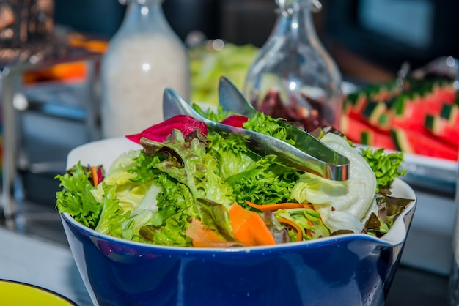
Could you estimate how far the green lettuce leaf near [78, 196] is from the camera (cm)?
It's about 76.6 cm away.

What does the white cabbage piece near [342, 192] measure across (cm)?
I'd estimate 6.3 cm.

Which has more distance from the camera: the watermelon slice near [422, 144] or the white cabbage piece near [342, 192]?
Looks like the watermelon slice.

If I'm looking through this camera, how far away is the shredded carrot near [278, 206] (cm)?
Somewhere near 74.2 cm.

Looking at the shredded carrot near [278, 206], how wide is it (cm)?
My estimate is 0.4 cm.

